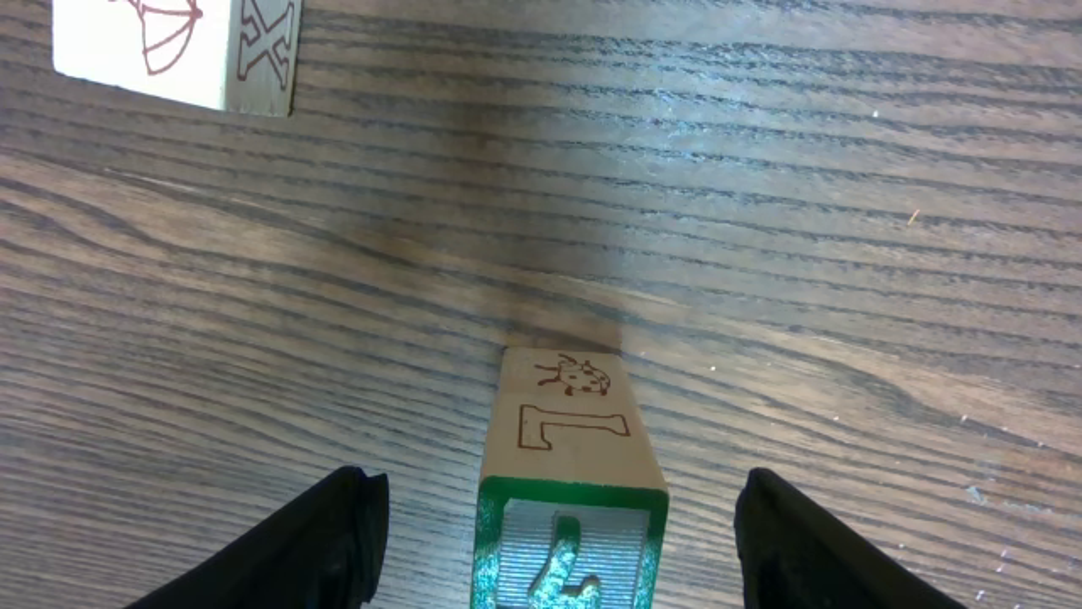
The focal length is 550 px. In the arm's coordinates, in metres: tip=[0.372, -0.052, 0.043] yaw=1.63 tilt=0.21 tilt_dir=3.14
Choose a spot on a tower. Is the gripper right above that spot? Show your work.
Tower: at (567, 447)
Going straight down, the gripper lands at: (538, 500)
Offset right in the image: about 0.005 m
Offset up in the image: about 0.010 m
Image right, in the arm's axes = (cos(yaw), sin(yaw)) = (cos(1.63), sin(1.63)) = (-0.059, 0.998)
Image up, in the arm's axes = (-sin(yaw), cos(yaw)) = (-0.998, -0.059)
Move = offset right * image right + offset up * image up = 0.005 * (-0.059, 0.998) + 0.010 * (-0.998, -0.059) = (-0.010, 0.004) m
Goal = tip + move = (0.372, -0.052) + (-0.010, 0.004) = (0.362, -0.048) m
Length of the move = sqrt((-0.010)^2 + 0.004^2) = 0.011 m
Lined up (within 0.02 m)? 0.011 < 0.02, so yes
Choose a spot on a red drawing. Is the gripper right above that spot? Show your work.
Red drawing: at (178, 53)
Going straight down, the gripper lands at: (538, 500)
Offset right in the image: about -0.063 m
Offset up in the image: about 0.075 m
Image right, in the arm's axes = (cos(yaw), sin(yaw)) = (cos(1.63), sin(1.63)) = (-0.059, 0.998)
Image up, in the arm's axes = (-sin(yaw), cos(yaw)) = (-0.998, -0.059)
Move = offset right * image right + offset up * image up = -0.063 * (-0.059, 0.998) + 0.075 * (-0.998, -0.059) = (-0.071, -0.067) m
Goal = tip + move = (0.372, -0.052) + (-0.071, -0.067) = (0.301, -0.119) m
Length of the move = sqrt((-0.071)^2 + (-0.067)^2) = 0.098 m
Lined up (within 0.02 m)? 0.098 >= 0.02, so no
